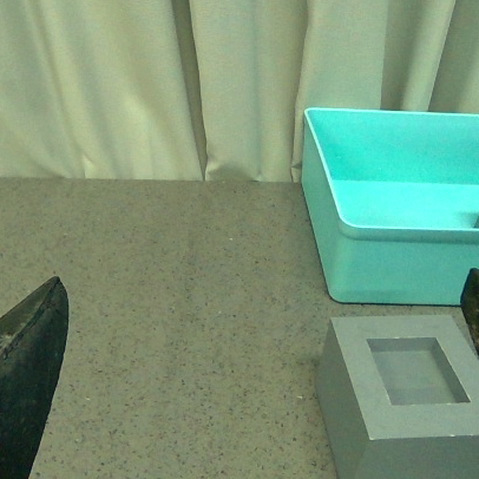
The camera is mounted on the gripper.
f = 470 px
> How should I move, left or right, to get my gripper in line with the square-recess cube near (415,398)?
right
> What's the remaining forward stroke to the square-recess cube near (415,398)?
5in
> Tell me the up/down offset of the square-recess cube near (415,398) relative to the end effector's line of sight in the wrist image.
down by 8in
